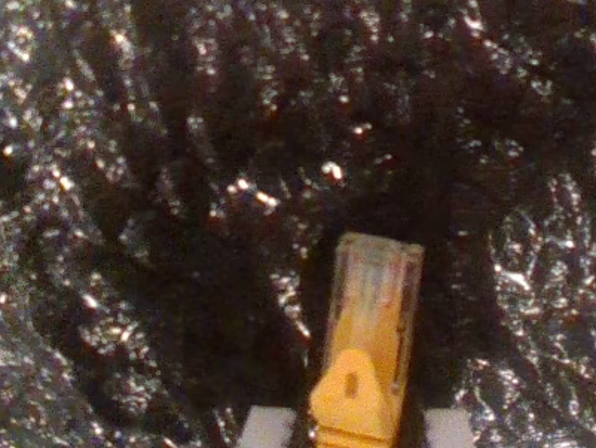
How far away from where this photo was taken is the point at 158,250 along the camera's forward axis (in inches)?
5.12

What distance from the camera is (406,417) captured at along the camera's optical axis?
13.5cm

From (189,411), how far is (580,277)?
6.4 cm

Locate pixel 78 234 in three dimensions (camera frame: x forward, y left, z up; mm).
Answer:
(128, 30, -1)

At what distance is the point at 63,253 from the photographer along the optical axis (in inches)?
5.09

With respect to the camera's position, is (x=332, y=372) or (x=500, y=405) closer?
(x=332, y=372)

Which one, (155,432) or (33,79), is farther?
(155,432)

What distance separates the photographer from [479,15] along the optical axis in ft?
0.382

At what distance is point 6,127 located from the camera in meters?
0.121

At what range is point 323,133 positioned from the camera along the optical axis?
12.3 cm

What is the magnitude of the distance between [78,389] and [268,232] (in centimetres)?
3.9

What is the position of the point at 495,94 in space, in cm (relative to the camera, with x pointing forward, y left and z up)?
(12.1, -2.7, 1.7)

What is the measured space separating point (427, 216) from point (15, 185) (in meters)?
0.056

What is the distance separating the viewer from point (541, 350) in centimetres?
14.0

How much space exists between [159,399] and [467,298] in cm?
5.0

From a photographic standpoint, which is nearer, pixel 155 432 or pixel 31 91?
pixel 31 91

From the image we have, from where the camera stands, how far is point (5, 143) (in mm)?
122

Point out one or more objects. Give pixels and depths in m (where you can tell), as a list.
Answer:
- cable [360, 402]
- black foam mat [57, 179]: 0.125 m
